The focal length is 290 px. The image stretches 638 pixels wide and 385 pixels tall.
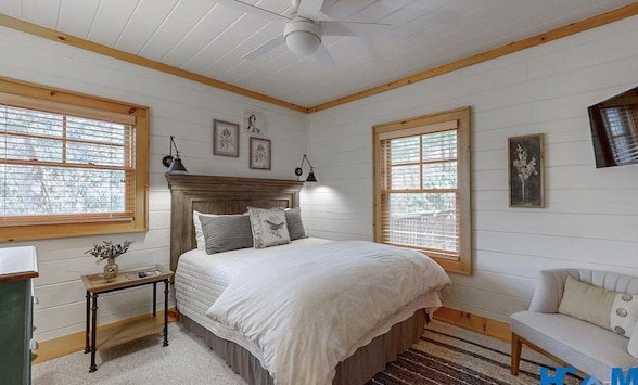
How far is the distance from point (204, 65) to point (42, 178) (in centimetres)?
174

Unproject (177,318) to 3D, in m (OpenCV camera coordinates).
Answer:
(-1.42, 1.27, 3.03)

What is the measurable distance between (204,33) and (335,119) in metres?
2.11

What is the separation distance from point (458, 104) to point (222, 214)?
112 inches

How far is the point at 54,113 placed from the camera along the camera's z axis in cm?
254

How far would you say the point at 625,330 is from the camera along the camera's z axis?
5.57 ft

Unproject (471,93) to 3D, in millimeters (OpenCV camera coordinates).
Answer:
(1527, -987, 2900)

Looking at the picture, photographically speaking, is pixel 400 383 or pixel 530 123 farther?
pixel 530 123

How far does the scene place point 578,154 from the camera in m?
2.30

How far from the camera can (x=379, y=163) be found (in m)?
3.65

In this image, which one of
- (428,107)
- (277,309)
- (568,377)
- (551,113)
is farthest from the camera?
(428,107)

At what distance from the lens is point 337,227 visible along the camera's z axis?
13.5 ft

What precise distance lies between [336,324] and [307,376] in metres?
0.30

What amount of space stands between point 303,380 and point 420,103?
2.92 m

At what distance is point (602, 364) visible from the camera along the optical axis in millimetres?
1489

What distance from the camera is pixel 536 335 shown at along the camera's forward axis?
1.86m

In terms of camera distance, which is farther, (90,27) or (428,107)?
(428,107)

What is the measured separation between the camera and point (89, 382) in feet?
6.77

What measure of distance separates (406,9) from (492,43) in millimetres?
1066

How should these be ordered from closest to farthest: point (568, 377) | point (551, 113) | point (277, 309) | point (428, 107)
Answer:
point (277, 309), point (568, 377), point (551, 113), point (428, 107)

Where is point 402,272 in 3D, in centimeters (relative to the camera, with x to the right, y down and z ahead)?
(64, 61, 224)

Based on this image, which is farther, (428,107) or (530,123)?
(428,107)

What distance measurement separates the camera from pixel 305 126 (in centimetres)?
458
